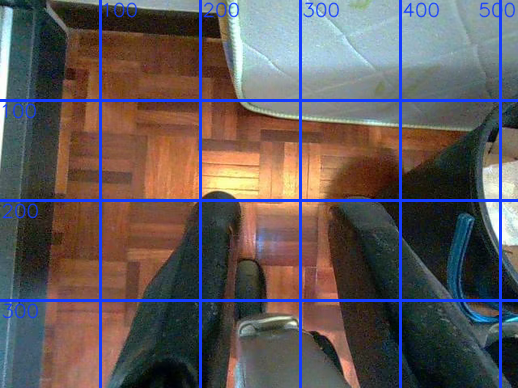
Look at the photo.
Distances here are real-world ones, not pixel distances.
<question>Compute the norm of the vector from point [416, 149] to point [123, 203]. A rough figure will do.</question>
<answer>62 centimeters.</answer>
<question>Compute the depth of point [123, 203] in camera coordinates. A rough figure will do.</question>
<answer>67 centimeters.</answer>
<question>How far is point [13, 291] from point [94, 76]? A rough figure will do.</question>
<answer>43 centimeters.</answer>
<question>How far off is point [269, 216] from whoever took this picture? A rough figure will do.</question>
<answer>68 centimeters.</answer>
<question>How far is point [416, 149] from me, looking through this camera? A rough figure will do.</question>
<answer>71 centimeters.</answer>
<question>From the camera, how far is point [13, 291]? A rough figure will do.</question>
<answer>57 centimeters.</answer>
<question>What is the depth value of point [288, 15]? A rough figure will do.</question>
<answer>35 centimeters.</answer>
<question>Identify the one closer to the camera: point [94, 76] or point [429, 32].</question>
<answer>Point [429, 32].</answer>
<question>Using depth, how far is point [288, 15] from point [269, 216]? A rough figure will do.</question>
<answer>41 centimeters.</answer>
